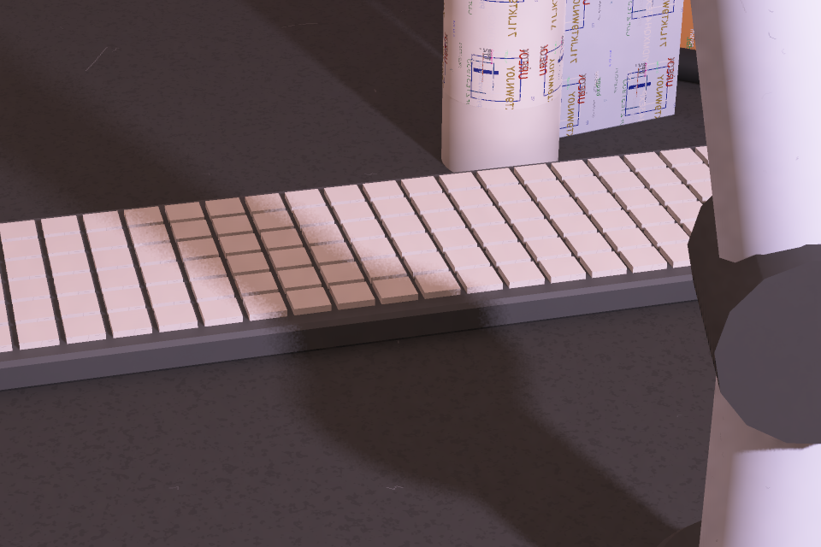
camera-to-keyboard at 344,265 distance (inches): 32
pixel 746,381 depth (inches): 21
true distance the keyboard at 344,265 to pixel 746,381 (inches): 13
